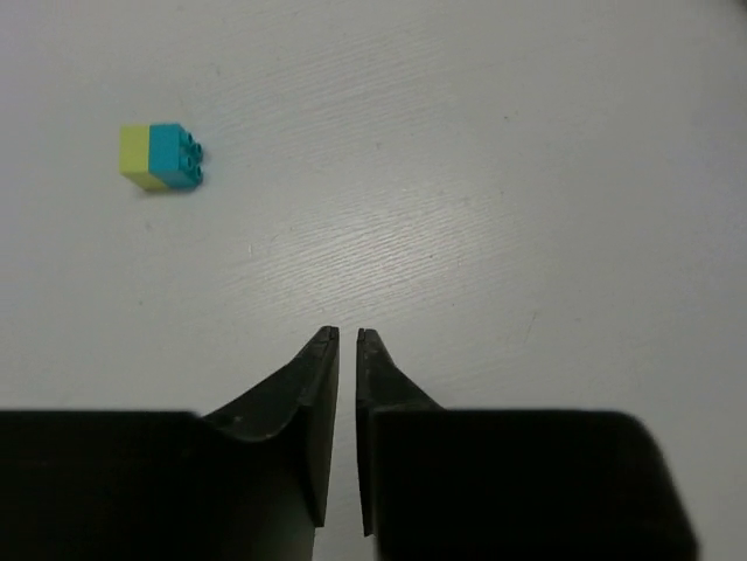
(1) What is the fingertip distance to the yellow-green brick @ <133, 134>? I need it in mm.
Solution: 228
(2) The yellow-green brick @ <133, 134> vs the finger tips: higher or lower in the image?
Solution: higher
